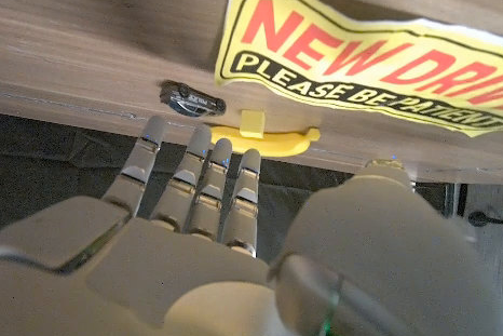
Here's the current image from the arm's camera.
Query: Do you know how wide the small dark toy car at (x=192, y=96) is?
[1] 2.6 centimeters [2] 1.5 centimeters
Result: 1
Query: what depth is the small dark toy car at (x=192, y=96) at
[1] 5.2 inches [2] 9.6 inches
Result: 2
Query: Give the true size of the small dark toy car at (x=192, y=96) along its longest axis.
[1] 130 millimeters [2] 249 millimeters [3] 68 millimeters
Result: 3
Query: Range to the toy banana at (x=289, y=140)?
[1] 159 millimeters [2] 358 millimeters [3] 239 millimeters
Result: 2
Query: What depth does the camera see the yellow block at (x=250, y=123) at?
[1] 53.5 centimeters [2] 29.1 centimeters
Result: 2
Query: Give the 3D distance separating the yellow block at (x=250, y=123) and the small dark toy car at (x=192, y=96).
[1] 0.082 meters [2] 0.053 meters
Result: 1
